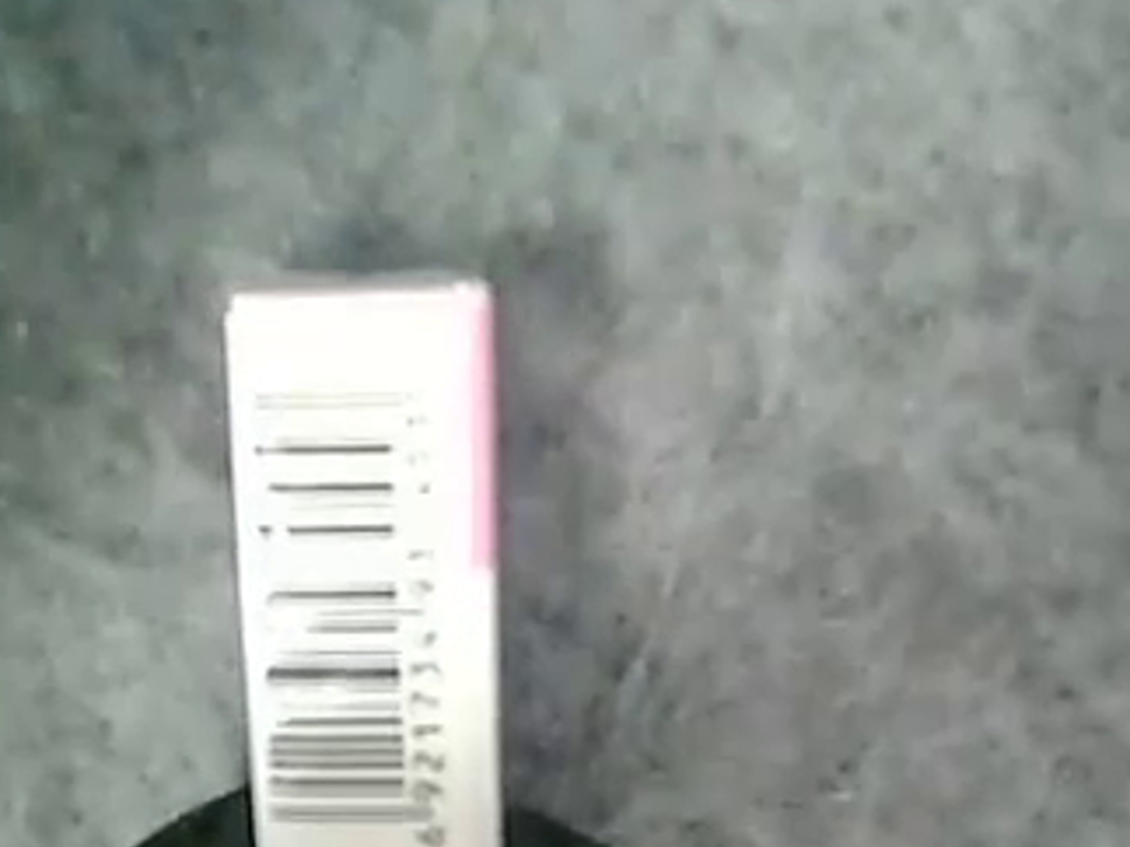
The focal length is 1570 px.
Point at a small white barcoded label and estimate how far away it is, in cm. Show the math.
Location: (362, 379)
Opposite edges: (250, 725), (494, 720)
Span in pixels = sqrt((494 - 250)^2 + (725 - 720)^2) = 244 px
Actual span ≈ 1.7 cm
Depth = focal length * actual span / span in pixels = 1570 * 1.7 / 244 = 10.9 cm
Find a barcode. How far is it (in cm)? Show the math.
Location: (330, 449)
Opposite edges: (332, 395), (347, 825)
Span in pixels = sqrt((347 - 332)^2 + (825 - 395)^2) = 430 px
Actual span ≈ 3.1 cm
Depth = focal length * actual span / span in pixels = 1570 * 3.1 / 430 = 11.3 cm
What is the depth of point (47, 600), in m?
0.120
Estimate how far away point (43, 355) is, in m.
0.115
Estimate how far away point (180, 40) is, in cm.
10.8
